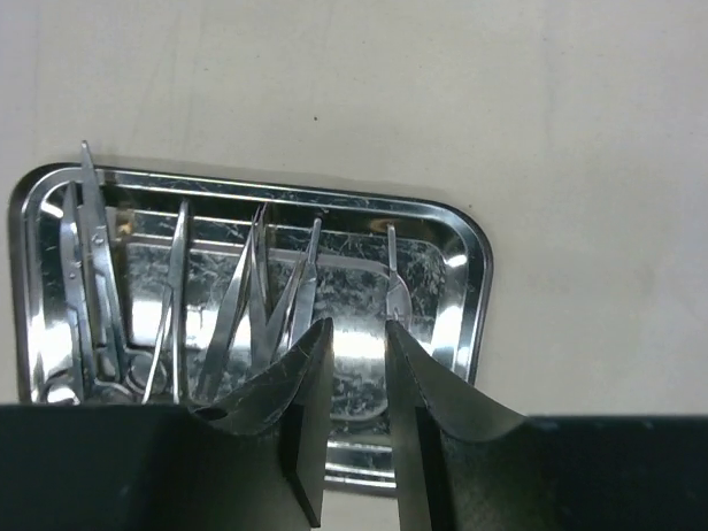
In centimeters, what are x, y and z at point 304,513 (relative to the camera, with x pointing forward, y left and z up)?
(8.7, 1.0, -4.8)

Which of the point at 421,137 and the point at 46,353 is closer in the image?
the point at 421,137

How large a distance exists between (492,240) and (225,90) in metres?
0.15

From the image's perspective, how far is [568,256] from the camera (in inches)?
8.80

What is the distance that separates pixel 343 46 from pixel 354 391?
6.84 inches

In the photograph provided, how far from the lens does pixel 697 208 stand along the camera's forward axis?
21.5 cm

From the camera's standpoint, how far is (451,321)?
232 millimetres

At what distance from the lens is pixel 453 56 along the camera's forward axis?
0.690 ft

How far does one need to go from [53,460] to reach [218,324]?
21.5 centimetres

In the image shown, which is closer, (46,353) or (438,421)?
(438,421)

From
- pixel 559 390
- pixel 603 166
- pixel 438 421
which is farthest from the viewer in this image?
pixel 559 390

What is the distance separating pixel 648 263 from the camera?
0.22 metres

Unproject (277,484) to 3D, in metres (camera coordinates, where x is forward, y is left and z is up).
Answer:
(0.061, 0.011, -0.030)

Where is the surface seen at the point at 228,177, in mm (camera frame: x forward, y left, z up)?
(227, 63, 44)

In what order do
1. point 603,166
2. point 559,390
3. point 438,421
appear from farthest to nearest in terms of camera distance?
point 559,390 > point 603,166 > point 438,421

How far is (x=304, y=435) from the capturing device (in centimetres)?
8.6

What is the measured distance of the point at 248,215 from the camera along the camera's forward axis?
0.23m

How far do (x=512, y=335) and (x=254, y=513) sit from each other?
199 mm

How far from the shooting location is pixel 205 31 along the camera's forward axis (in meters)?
0.21

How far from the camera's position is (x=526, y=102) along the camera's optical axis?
21.2 centimetres

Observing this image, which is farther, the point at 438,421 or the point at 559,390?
the point at 559,390

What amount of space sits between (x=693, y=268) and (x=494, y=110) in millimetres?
128

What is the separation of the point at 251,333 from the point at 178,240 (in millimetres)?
61
